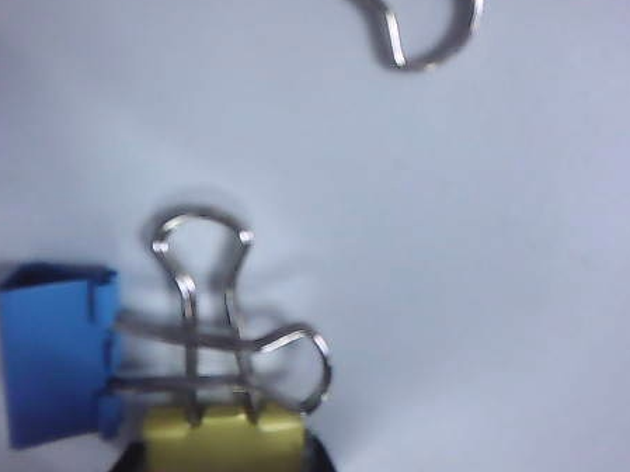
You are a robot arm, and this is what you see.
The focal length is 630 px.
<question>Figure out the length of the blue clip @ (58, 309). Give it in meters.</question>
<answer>Roughly 0.025m at its longest.</answer>
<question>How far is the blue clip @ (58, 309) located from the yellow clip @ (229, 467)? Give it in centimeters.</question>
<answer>3.5cm</answer>
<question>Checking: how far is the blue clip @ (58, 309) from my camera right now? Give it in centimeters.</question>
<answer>Maybe 9.1cm.</answer>
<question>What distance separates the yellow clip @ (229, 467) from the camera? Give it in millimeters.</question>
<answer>I'd say 96mm.</answer>
